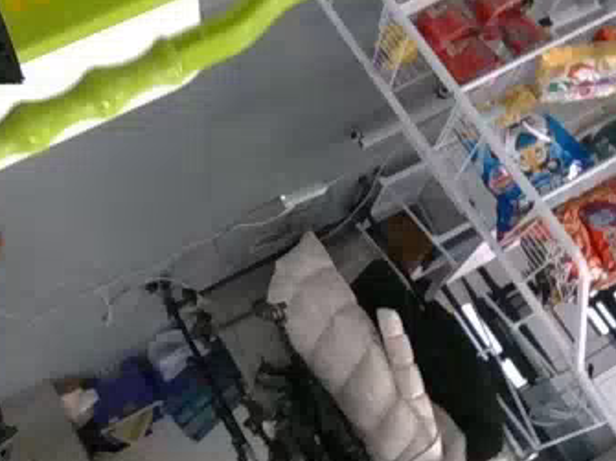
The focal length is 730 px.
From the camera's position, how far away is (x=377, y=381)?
3.24 meters

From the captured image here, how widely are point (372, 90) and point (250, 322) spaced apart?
1.20 meters

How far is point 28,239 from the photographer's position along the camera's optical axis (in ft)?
7.90

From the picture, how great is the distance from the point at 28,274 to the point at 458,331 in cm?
185.6

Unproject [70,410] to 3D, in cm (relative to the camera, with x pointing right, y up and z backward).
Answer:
(-128.2, -97.5, -380.7)

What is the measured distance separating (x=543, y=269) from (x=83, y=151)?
1.37 m

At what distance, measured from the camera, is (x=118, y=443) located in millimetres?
4522

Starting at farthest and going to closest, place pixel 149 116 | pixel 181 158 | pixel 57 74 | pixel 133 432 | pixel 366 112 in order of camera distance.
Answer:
pixel 133 432 > pixel 366 112 > pixel 181 158 > pixel 149 116 > pixel 57 74

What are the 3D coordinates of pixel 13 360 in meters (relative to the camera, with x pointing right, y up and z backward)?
(-1.327, -0.590, -3.169)

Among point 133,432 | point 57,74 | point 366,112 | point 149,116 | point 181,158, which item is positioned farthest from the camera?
point 133,432

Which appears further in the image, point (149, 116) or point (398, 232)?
point (398, 232)

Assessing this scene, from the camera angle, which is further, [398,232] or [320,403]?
[398,232]

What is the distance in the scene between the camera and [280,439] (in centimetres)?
312.1

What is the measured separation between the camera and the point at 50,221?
7.846 feet

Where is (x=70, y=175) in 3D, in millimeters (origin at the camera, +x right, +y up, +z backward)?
(-748, 174, -2247)

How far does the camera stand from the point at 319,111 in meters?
2.77

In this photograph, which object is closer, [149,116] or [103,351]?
[149,116]

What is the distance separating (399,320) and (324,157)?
804 millimetres

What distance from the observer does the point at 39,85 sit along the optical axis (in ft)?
2.36

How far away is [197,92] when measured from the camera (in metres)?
2.26

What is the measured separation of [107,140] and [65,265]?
713mm

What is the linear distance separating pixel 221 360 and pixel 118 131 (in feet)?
5.65

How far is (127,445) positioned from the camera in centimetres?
460.4
